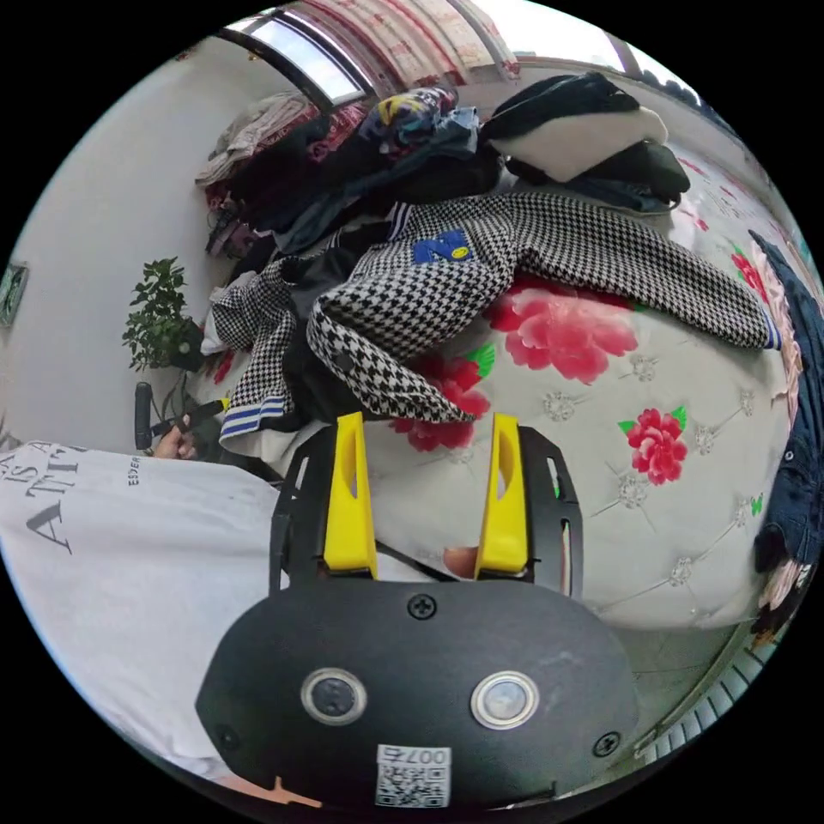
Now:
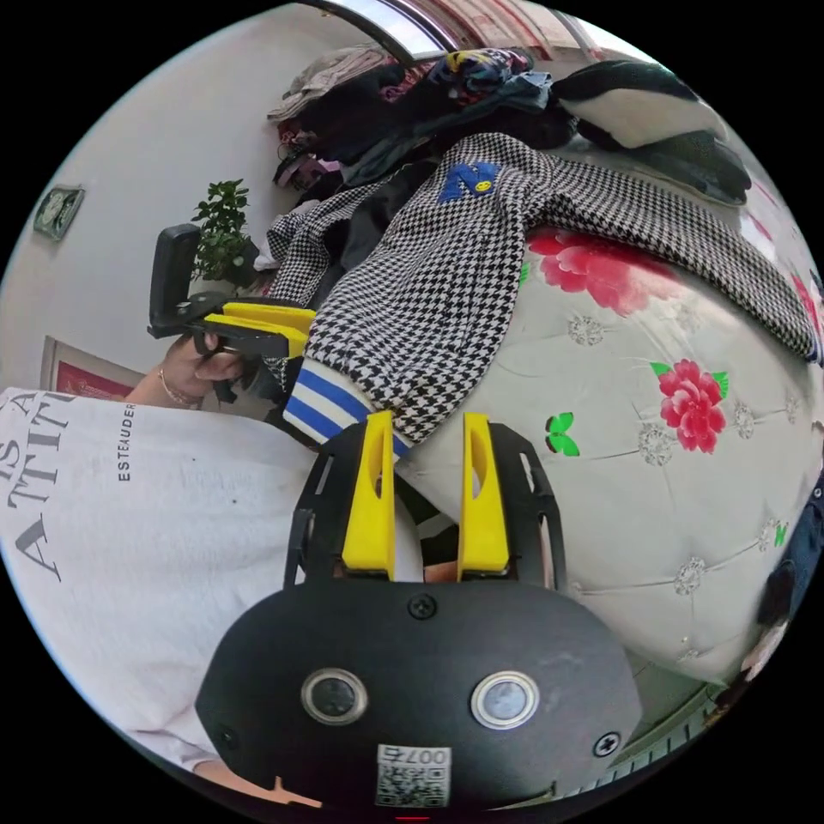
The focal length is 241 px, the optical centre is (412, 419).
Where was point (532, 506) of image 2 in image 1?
on the gripper
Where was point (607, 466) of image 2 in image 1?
[592, 525]
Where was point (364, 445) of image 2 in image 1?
moved
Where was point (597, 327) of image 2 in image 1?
[564, 401]
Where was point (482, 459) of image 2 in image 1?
moved
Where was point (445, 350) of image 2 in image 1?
moved
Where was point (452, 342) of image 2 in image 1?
moved
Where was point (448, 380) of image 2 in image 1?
moved
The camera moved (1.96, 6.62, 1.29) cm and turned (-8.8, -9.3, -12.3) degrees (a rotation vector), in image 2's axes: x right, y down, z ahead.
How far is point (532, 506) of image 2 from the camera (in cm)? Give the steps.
Same point in image 1: it moves with the camera, so can't triangulate
Depth by eye ≈ 7.0 cm
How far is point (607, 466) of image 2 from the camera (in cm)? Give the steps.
Same point in image 1: (592, 525)
Lens distortion: too large to triangulate
Depth by eye ≈ 13.6 cm
